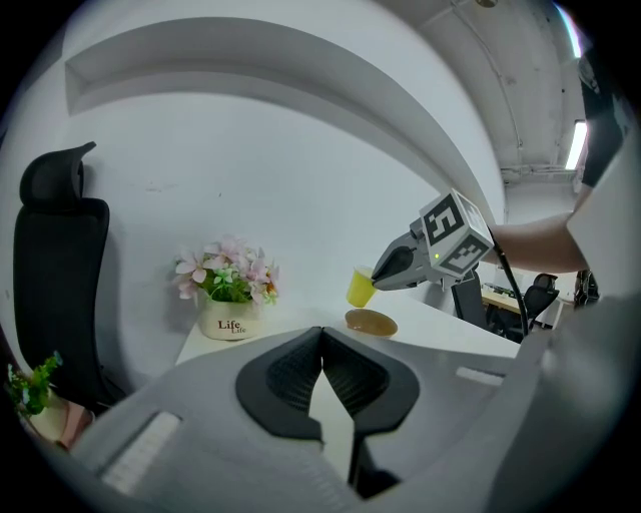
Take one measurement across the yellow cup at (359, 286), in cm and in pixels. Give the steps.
Physical span ≈ 5.4 cm
Edge pixels: (350, 284), (376, 292)
Apparent span = √((376 - 350)² + (292 - 284)²) = 27 px
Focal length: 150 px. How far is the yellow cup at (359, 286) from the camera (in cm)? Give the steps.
Depth = focal length · physical span / apparent span = 150 · 5.4 / 27 = 30.0 cm
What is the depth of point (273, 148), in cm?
33.1
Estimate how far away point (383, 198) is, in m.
0.502
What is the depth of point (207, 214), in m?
0.297
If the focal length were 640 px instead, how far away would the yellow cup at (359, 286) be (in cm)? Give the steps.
Depth = focal length · physical span / apparent span = 640 · 5.4 / 27 = 128.0 cm
